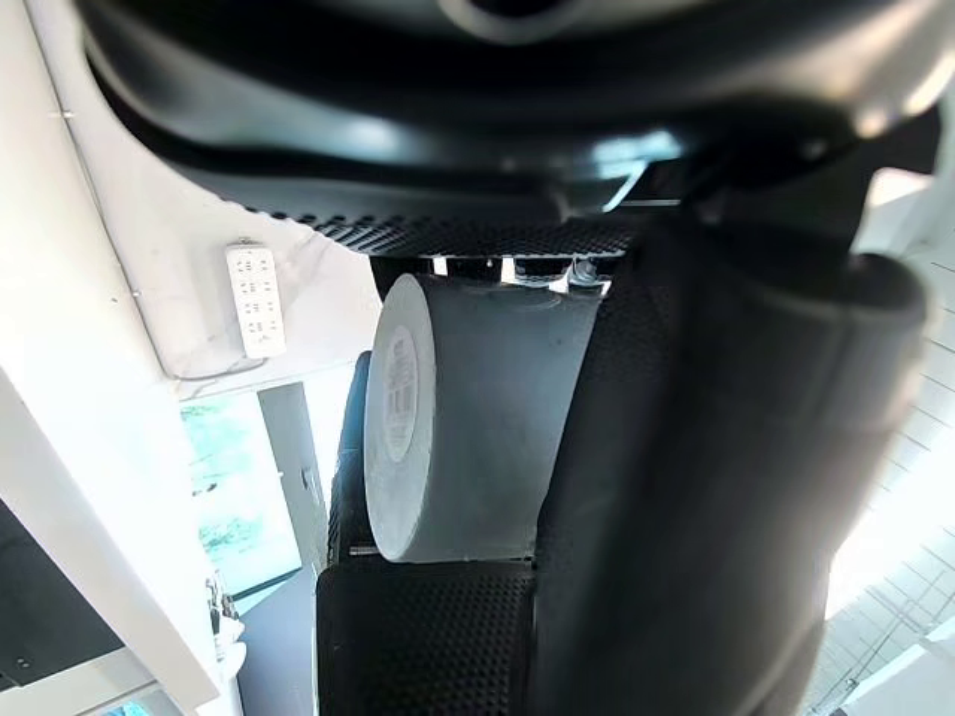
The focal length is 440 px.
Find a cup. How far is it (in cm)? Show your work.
Location: (449, 433)
Edge pixels: (462, 559), (489, 286)
Apparent span = sqrt((489 - 462)^2 + (559 - 286)^2) = 274 px
True span: about 5.2 cm
Distance = focal length * true span / apparent span = 440 * 5.2 / 274 = 8.4 cm
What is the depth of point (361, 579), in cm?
8.6
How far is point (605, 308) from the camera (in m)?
0.058
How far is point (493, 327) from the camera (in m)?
0.084
